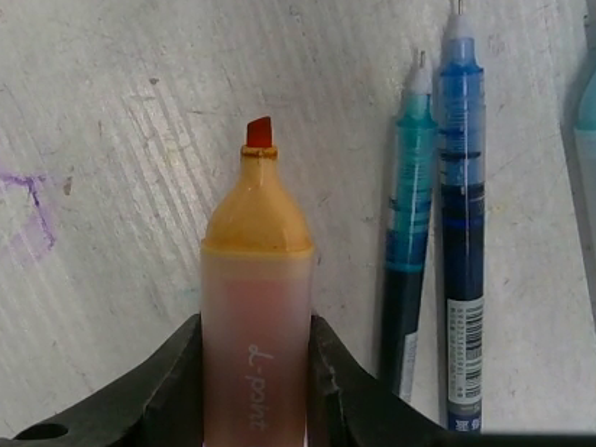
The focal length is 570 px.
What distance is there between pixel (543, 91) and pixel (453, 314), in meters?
about 0.054 meters
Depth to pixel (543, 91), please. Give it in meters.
about 0.128 meters
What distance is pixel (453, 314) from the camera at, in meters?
about 0.137 meters
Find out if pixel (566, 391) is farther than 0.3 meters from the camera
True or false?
false
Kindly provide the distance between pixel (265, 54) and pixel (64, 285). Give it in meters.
about 0.079 meters
